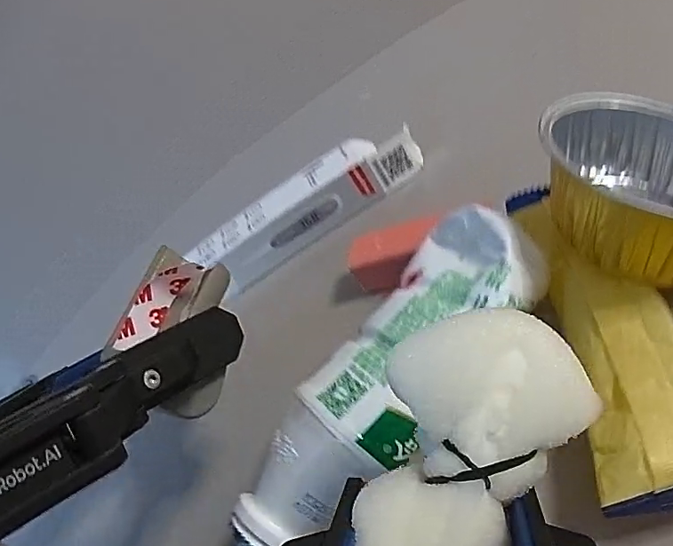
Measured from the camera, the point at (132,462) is 10.5 inches away.
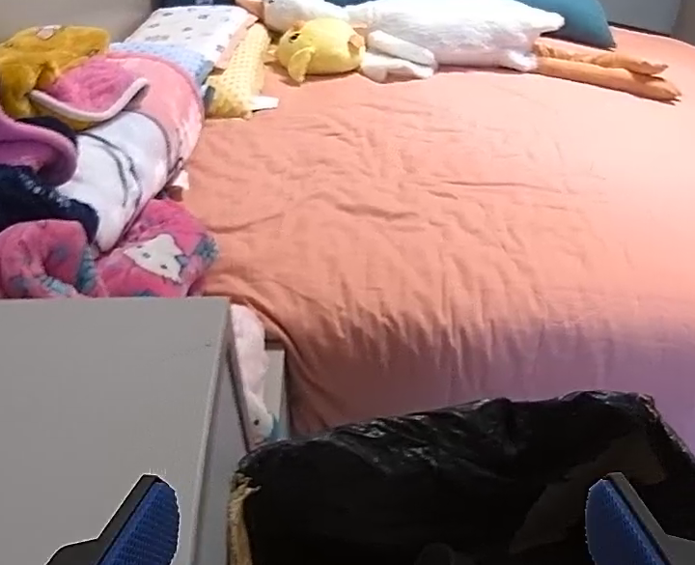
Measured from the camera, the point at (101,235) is 25.0 inches away.
